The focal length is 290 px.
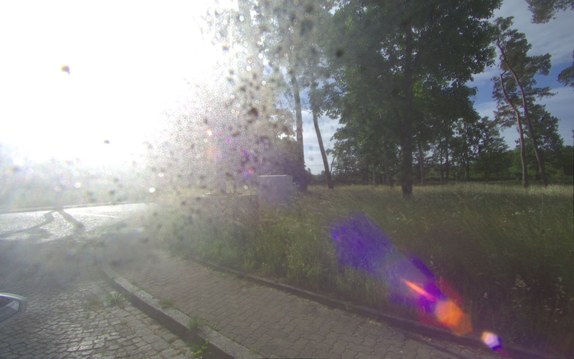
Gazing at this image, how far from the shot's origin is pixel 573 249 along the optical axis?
300cm

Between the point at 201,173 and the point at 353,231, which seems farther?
the point at 201,173

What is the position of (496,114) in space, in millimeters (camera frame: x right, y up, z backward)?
(32745, 10545, -45928)

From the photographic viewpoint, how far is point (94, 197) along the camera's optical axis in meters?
24.7

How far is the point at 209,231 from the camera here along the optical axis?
251 inches

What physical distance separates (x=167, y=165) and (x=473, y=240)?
4746 cm

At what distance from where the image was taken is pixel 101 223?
1232 centimetres

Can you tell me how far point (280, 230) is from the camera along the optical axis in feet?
18.4

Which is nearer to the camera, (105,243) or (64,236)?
(105,243)

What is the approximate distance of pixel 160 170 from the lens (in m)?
45.1

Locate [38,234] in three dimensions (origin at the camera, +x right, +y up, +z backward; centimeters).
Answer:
(-786, -152, -928)

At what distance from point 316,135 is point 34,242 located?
27.8m

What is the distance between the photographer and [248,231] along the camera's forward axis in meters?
5.15

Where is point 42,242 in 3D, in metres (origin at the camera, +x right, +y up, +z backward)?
(-6.58, -1.49, -7.90)

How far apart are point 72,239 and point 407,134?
16.0 metres

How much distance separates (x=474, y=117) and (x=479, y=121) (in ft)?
1.05

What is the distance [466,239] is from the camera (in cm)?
395

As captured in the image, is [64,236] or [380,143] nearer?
[64,236]

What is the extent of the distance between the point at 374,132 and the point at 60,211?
61.9 feet

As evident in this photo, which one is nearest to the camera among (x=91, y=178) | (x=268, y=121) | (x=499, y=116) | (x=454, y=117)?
(x=268, y=121)

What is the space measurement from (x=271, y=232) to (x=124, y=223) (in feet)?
28.0

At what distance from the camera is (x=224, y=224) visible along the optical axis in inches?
258

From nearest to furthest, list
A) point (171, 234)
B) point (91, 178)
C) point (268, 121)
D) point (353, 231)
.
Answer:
point (353, 231) → point (171, 234) → point (268, 121) → point (91, 178)
